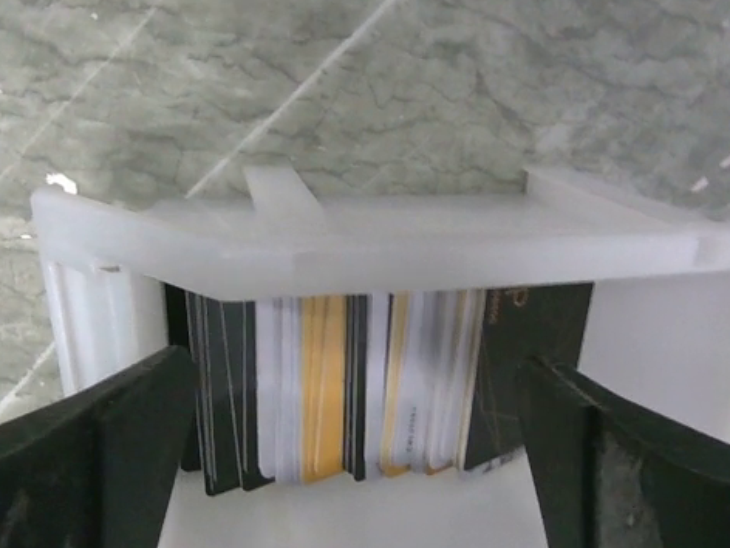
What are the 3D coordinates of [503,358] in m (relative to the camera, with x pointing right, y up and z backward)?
(0.046, -0.028, -0.199)

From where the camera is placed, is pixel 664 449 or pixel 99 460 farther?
pixel 99 460

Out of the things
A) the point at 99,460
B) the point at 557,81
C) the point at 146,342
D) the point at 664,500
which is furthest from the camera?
the point at 557,81

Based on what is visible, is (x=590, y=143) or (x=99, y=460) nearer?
(x=99, y=460)

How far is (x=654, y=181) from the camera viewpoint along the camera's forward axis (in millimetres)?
217

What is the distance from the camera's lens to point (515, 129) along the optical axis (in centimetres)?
19.6

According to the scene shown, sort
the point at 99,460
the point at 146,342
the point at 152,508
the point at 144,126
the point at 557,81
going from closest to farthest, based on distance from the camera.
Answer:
the point at 99,460
the point at 152,508
the point at 146,342
the point at 144,126
the point at 557,81

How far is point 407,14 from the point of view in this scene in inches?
6.90

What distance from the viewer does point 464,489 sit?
207mm

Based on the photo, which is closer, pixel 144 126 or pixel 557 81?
pixel 144 126

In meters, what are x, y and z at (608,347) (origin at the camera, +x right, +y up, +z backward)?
(0.083, -0.025, -0.205)

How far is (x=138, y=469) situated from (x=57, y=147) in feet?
0.31

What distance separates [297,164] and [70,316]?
0.249ft

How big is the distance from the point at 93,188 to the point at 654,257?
0.15 m

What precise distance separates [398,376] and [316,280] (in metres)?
0.09

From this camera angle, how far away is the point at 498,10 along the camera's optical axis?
0.18 m

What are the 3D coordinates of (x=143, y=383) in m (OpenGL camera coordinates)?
(-0.044, -0.022, -0.121)

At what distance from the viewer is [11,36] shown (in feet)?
0.50

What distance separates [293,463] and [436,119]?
11.9 cm

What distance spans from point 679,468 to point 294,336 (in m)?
0.13

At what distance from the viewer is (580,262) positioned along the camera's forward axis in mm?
126

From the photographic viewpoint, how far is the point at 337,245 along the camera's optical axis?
0.369ft

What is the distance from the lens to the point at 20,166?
16.4 centimetres
